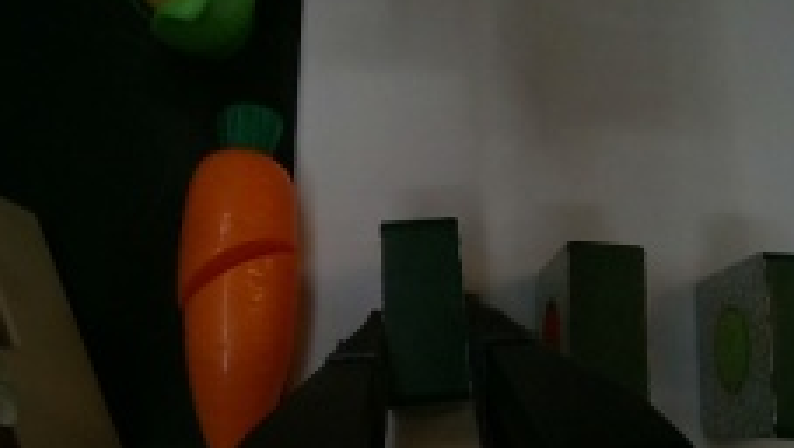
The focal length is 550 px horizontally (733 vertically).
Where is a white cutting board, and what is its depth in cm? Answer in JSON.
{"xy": [508, 54], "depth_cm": 20.7}
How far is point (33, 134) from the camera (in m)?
0.204
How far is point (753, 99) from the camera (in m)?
0.205
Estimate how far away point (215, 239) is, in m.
0.166
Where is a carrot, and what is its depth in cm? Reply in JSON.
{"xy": [239, 218], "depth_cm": 16.8}
